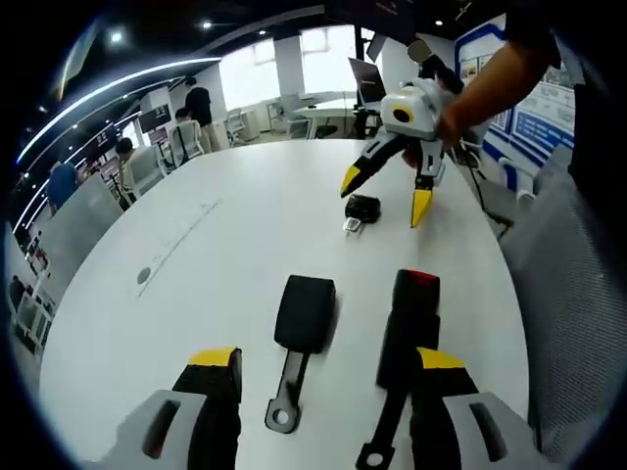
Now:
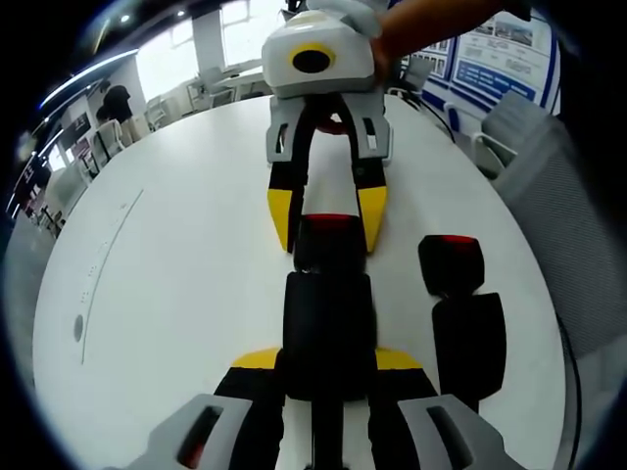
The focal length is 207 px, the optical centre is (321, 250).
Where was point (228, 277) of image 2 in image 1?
[273, 270]
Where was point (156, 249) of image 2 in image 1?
[228, 242]
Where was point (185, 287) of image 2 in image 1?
[243, 269]
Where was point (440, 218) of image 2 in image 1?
[429, 263]
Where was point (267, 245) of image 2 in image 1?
[302, 257]
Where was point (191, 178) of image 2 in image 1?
[262, 201]
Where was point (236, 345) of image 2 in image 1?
[264, 307]
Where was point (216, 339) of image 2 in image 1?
[253, 301]
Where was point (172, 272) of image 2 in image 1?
[237, 259]
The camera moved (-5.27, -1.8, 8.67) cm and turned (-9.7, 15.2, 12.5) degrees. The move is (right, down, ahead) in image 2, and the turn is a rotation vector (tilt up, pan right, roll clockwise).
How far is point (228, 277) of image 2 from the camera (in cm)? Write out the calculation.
In image 1: (273, 270)
Lens distortion: too large to triangulate
Depth by eye ~ 15.5 cm
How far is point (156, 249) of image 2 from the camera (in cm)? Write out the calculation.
In image 1: (228, 242)
Lens distortion: too large to triangulate
Depth by eye ~ 17.4 cm
